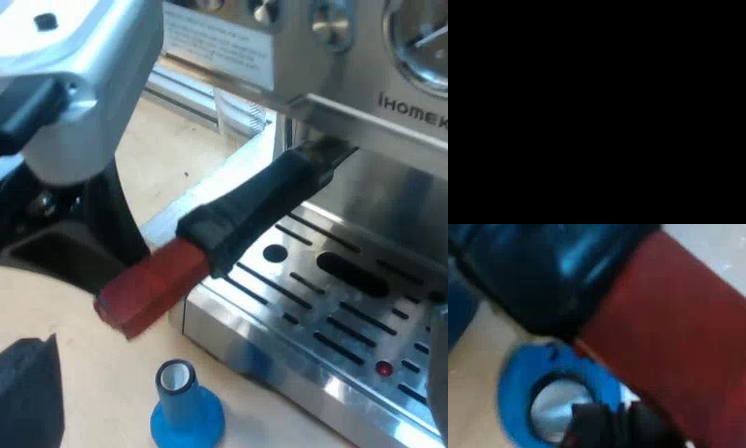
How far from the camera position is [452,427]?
27.9cm

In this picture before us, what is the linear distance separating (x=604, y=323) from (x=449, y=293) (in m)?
0.176

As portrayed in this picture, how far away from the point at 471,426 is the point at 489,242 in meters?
0.200

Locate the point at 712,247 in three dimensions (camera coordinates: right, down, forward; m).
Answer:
(0.049, -0.038, 0.291)

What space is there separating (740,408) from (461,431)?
203mm

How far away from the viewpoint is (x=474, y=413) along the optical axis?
279 millimetres

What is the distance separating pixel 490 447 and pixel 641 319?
0.199 metres

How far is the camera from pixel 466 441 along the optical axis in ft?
0.915

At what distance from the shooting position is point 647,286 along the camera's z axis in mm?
92

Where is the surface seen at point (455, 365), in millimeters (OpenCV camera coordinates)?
(-57, 12, 280)

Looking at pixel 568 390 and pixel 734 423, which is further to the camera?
pixel 568 390

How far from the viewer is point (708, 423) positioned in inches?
3.64

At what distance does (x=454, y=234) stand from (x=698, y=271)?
33mm

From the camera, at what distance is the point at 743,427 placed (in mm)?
92

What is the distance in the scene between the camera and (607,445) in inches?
3.83

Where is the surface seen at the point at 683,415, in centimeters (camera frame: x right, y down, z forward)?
(1.2, 1.1, 9.3)

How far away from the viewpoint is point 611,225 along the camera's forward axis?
0.294ft

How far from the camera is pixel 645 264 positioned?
0.300 ft

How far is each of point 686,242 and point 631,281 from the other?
0.204 meters
